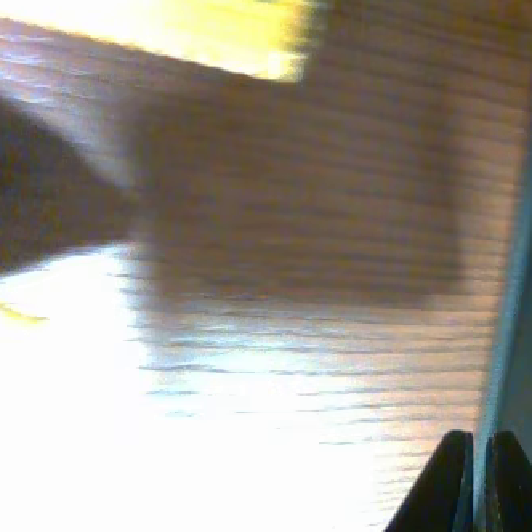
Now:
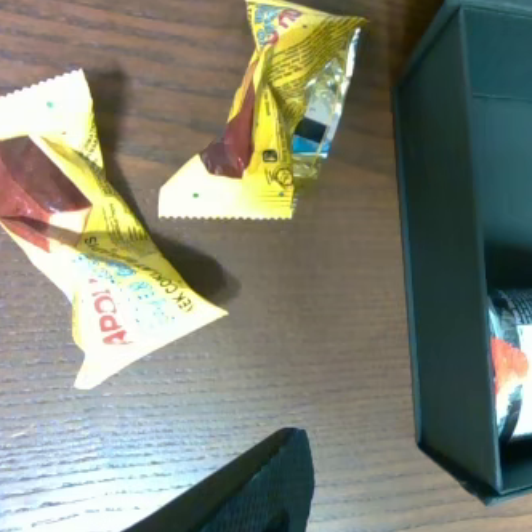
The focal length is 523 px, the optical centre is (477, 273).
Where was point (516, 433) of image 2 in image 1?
out of view
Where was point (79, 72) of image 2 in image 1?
out of view
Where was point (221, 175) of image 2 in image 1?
out of view
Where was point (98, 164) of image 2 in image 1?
out of view
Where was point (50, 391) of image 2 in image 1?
out of view
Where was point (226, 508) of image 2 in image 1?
on the gripper
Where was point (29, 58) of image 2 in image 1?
out of view
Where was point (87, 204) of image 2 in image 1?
out of view
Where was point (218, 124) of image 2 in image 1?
out of view
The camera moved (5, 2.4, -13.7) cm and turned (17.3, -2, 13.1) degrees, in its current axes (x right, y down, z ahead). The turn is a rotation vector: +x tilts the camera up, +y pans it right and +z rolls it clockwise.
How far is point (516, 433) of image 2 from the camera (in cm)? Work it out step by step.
Same point in image 1: out of view, so can't triangulate
Depth: about 20.8 cm
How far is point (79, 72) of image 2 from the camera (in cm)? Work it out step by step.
Same point in image 1: out of view, so can't triangulate
Depth: about 18.2 cm
